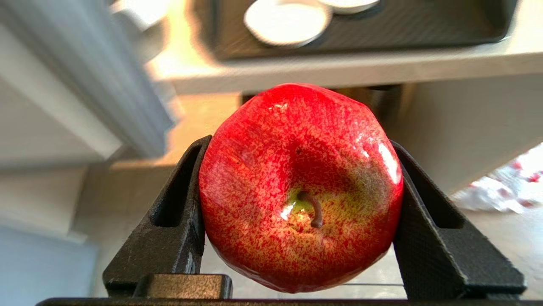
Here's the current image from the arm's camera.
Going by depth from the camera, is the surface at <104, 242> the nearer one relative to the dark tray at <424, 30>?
no
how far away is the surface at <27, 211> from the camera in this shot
Close to 0.82 m.
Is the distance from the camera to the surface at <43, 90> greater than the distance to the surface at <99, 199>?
no
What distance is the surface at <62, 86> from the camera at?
It's 0.22 m away.
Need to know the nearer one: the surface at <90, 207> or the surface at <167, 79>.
The surface at <167, 79> sits closer.
